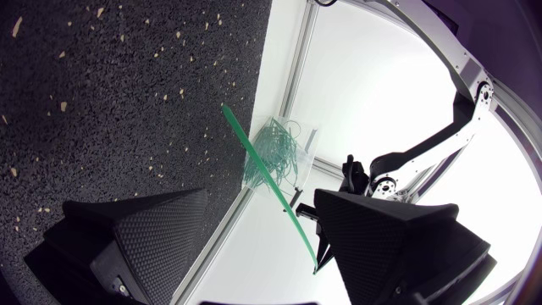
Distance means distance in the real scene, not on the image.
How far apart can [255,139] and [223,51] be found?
0.359 metres

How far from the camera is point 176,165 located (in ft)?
0.693

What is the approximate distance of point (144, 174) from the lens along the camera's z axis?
15.9 cm

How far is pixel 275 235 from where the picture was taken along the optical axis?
633 millimetres

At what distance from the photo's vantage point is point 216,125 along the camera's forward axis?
0.894 ft

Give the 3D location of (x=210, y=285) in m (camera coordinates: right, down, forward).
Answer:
(-0.164, 0.442, 0.463)

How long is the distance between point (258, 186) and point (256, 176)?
1.60 inches

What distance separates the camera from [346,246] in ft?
0.220

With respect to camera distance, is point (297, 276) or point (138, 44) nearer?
point (138, 44)

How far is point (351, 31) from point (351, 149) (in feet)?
1.619

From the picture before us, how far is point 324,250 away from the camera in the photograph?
0.811ft

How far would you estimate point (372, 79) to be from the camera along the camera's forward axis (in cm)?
59.8

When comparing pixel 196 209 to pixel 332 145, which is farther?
pixel 332 145

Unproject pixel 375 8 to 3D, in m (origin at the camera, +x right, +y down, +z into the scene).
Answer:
(0.353, -0.424, 0.415)

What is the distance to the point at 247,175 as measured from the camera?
1.842ft

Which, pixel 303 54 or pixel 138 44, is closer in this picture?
pixel 138 44

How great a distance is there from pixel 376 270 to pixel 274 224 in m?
0.670
